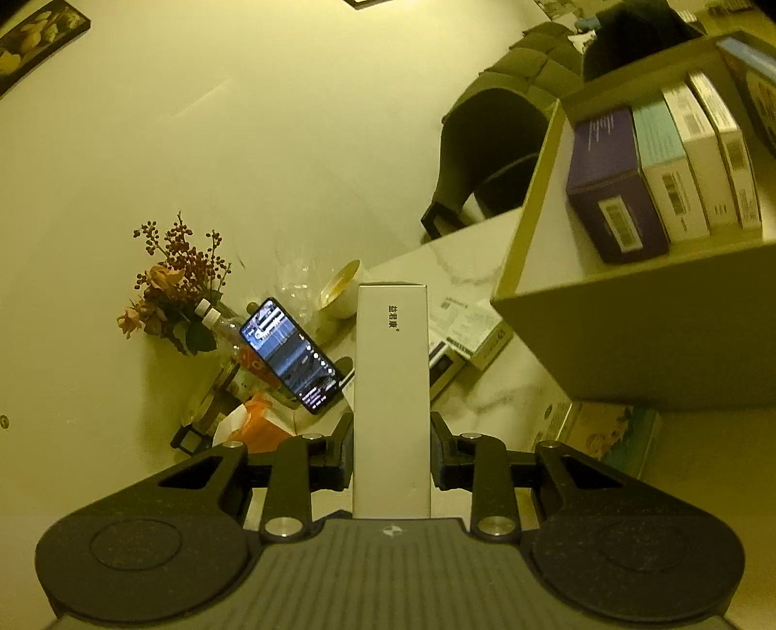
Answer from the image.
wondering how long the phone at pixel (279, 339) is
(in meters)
It's about 0.17 m long.
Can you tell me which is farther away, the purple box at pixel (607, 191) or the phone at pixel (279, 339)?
The phone, by depth.
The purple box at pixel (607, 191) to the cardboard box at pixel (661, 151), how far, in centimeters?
Approximately 6 cm.
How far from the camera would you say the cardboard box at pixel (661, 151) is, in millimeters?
Close to 185 mm.
